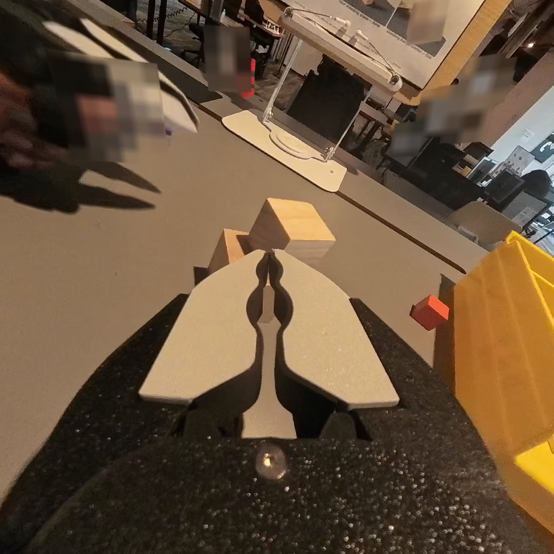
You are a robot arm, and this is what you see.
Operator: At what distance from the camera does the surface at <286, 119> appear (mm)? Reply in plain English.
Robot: The surface at <286, 119> appears at a camera distance of 2059 millimeters.
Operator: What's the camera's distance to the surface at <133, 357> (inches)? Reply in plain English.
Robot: The camera is separated from the surface at <133, 357> by 2.8 inches.
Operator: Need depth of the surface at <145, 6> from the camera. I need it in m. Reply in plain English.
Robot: The camera is separated from the surface at <145, 6> by 4.240 meters.
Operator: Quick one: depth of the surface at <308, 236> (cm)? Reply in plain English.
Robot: From the lens, the surface at <308, 236> is about 17.1 centimeters away.
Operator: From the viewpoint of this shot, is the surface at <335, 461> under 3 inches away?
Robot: yep
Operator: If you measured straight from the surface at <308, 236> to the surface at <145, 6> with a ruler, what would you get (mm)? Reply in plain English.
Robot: The distance from the surface at <308, 236> to the surface at <145, 6> is 6316 millimeters.
